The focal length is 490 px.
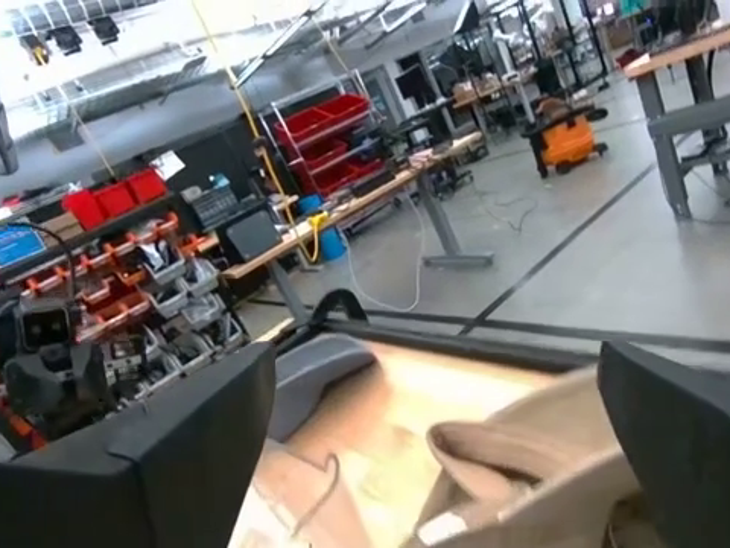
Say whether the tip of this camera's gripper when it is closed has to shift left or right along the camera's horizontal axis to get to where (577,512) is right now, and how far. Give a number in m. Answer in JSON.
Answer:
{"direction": "right", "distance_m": 0.083}

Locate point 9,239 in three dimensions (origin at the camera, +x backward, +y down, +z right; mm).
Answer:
(-2002, -136, -1413)

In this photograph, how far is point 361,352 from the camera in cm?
62.1

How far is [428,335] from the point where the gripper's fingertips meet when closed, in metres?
0.516

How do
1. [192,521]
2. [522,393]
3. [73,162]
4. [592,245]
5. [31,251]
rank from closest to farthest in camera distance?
1. [192,521]
2. [522,393]
3. [31,251]
4. [592,245]
5. [73,162]

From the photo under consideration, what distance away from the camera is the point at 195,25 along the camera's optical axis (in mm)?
4984

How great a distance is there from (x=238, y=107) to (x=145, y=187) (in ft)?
12.017

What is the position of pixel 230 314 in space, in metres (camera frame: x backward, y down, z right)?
(-2.467, 0.201, -0.665)

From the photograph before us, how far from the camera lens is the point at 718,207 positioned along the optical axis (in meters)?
2.422

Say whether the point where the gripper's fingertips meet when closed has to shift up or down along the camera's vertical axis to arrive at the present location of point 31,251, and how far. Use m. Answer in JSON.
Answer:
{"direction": "up", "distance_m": 0.109}

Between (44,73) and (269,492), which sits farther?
(44,73)

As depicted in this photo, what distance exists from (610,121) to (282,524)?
5391mm

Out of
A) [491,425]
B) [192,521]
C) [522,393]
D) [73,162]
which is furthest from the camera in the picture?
[73,162]

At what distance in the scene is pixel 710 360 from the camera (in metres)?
1.534

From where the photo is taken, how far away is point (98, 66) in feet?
15.232

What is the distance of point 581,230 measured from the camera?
9.653ft

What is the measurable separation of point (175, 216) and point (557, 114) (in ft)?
11.310

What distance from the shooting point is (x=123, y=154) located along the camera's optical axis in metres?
5.127

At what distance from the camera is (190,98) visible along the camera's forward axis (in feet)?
17.723

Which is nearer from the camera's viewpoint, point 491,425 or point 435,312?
point 491,425

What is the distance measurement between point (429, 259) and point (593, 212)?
116.5 cm

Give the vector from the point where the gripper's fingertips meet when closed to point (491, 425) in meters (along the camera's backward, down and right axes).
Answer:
(-0.244, 0.091, 0.077)

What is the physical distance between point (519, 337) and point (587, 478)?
209.0cm

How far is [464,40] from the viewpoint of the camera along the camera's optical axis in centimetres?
551.4

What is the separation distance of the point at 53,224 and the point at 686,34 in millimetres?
3030

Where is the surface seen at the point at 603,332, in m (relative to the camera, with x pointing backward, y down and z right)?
(-1.939, 0.238, 0.968)

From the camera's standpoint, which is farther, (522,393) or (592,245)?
(592,245)
